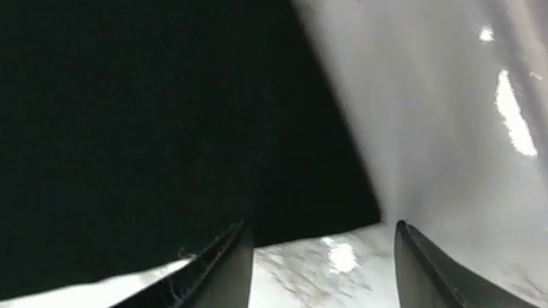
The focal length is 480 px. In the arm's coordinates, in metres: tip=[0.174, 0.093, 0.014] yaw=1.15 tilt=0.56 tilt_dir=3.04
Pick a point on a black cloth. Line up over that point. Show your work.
Black cloth: pixel (137, 101)
Spot straight below the gripper: (327, 226)
Offset right in the image ≈ -0.061 m
Offset up in the image ≈ 0.040 m
Image right, in the arm's axes = (cos(yaw), sin(yaw)) = (cos(1.15), sin(1.15)) = (0.408, 0.913)
Image up, in the arm's axes = (-sin(yaw), cos(yaw)) = (-0.913, 0.408)
Move = offset right × image right + offset up × image up = -0.061 × (0.408, 0.913) + 0.040 × (-0.913, 0.408) = (-0.061, -0.039) m
Target = tip + move = (0.174, 0.093) + (-0.061, -0.039) = (0.113, 0.054) m
Distance to move = √((-0.061)² + (-0.039)²) = 0.072 m
Lined up before the move (within 0.02 m)? 0.072 ≥ 0.02, so no
